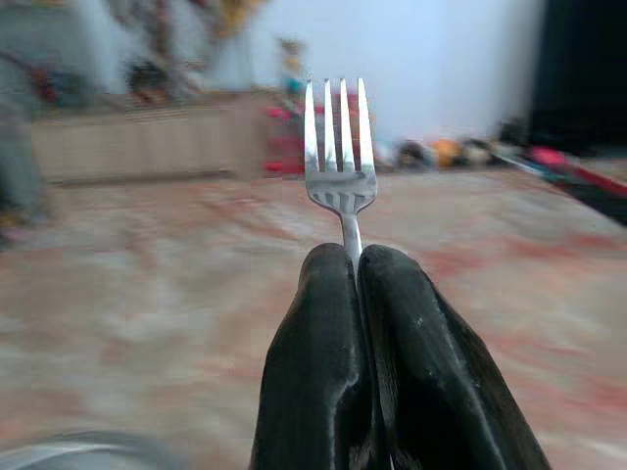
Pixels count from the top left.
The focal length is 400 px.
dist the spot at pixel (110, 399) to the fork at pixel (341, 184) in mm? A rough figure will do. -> My estimate is 265 mm.
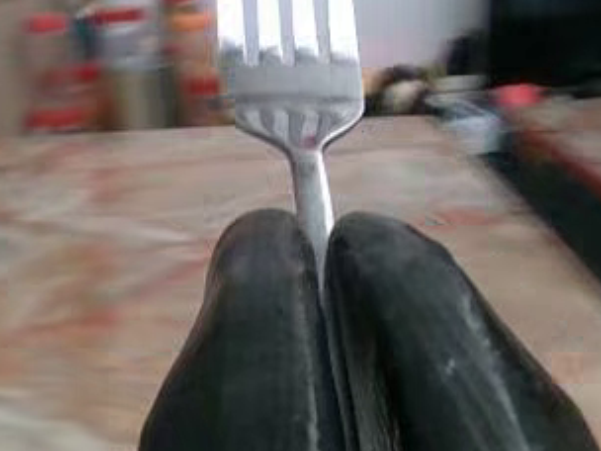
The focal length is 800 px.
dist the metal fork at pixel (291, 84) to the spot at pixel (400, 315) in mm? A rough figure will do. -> My estimate is 60 mm.
